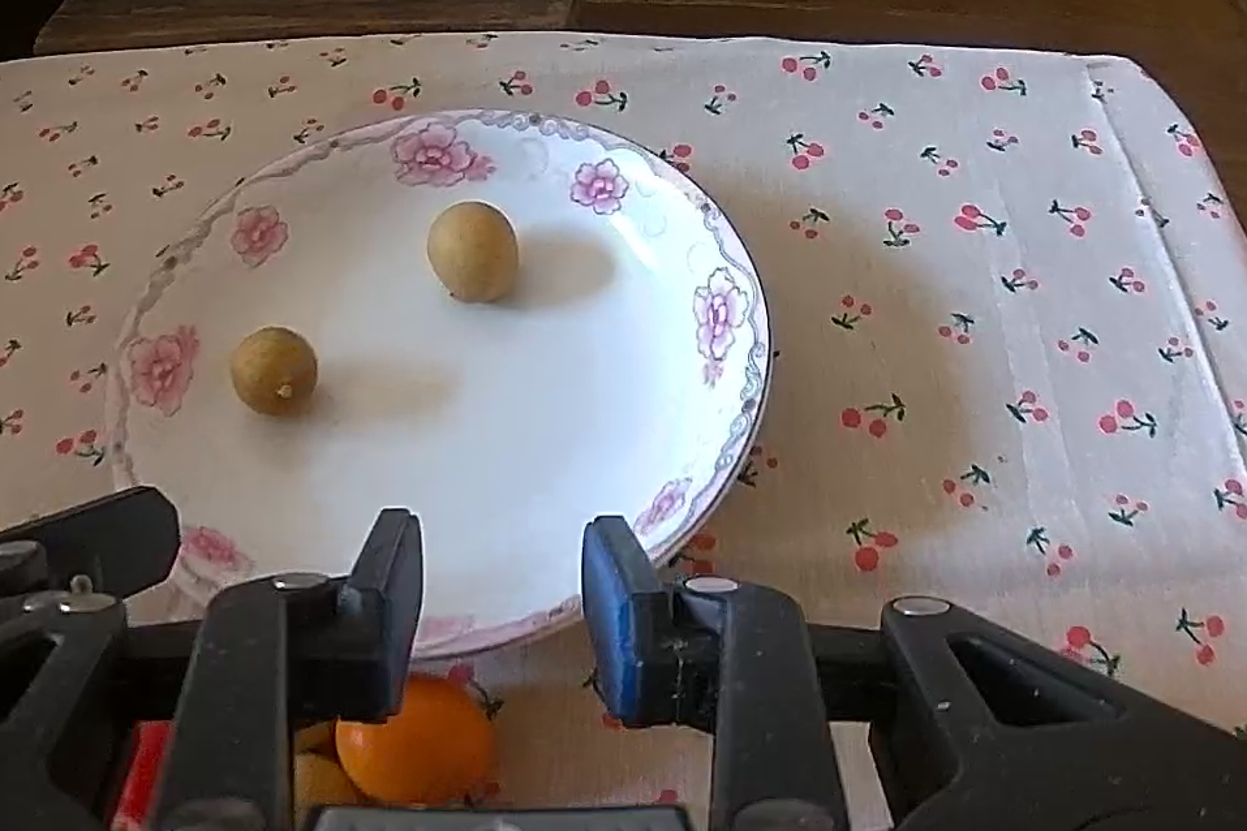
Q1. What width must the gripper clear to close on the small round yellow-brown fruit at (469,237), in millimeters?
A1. 27 millimeters

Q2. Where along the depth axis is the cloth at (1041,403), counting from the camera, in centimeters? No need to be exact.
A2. 26 centimeters

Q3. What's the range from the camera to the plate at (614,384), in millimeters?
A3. 276 millimeters

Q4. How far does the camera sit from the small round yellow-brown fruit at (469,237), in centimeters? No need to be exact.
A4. 29 centimeters

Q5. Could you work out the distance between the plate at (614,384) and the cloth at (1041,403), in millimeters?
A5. 130 millimeters

